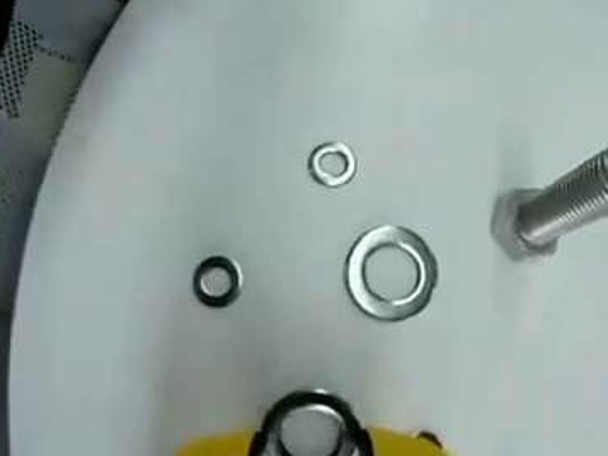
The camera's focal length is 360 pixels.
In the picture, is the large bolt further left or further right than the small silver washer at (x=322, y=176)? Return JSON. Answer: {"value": "right"}
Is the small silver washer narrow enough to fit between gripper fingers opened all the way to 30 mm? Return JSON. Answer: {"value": true}
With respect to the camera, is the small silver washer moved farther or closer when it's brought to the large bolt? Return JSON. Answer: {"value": "closer"}
